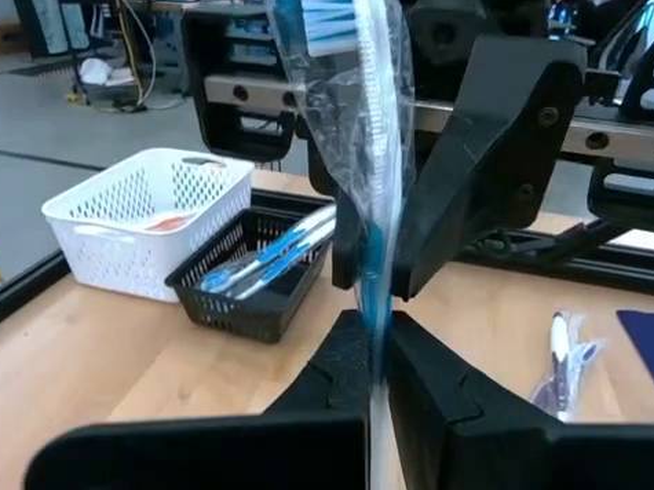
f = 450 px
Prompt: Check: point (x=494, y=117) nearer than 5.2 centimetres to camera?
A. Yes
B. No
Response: B

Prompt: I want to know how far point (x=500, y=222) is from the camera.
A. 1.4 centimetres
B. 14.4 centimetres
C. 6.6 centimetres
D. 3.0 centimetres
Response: B

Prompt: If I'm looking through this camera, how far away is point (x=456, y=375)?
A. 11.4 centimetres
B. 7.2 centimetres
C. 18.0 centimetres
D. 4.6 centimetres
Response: B

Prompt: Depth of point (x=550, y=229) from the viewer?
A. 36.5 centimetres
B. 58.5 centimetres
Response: B

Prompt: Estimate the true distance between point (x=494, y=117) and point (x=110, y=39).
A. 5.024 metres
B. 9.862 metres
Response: A

